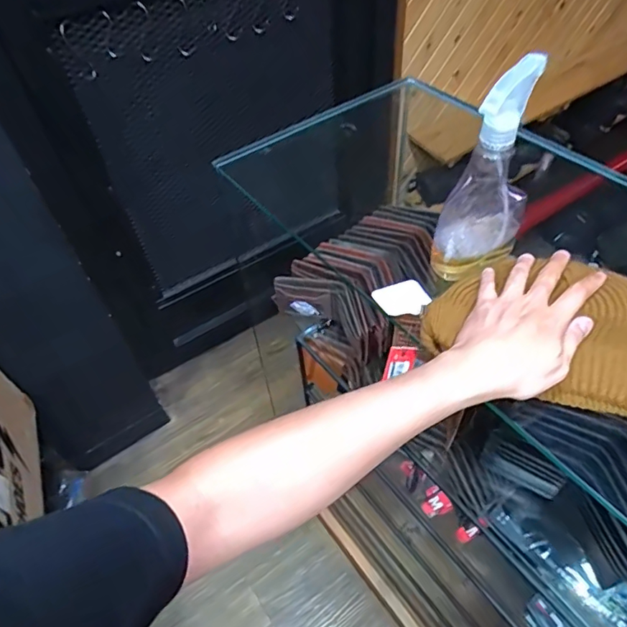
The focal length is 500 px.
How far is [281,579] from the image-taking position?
143.9cm

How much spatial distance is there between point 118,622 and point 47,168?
4.088ft

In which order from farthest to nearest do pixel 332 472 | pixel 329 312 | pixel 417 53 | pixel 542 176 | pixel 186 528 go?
pixel 542 176
pixel 417 53
pixel 329 312
pixel 332 472
pixel 186 528

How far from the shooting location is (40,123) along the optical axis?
1.143 m

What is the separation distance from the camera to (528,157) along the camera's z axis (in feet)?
6.610

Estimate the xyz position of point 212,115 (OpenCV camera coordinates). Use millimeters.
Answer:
(-287, -565, 1418)

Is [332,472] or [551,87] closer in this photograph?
[332,472]

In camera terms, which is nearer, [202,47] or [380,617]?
[202,47]

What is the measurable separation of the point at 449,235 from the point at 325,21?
112.7 cm

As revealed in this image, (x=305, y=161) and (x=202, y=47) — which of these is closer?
(x=202, y=47)

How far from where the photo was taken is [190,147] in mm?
1474

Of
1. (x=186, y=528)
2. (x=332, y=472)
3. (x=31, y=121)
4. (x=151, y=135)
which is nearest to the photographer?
(x=186, y=528)

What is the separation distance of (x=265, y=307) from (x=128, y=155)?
0.824 metres

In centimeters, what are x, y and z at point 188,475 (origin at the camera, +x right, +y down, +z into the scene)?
(-9.1, 11.8, 36.0)

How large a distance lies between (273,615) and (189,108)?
142.8 centimetres

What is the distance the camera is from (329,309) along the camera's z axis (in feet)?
2.910

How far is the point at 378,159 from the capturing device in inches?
65.40

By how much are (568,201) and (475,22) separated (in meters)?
0.918

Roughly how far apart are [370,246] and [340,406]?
519mm

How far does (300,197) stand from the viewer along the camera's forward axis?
168.8cm

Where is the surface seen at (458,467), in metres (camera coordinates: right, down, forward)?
(0.229, 0.243, 0.779)

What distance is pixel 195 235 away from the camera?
5.507 feet

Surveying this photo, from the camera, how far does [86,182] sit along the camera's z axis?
136.5 centimetres
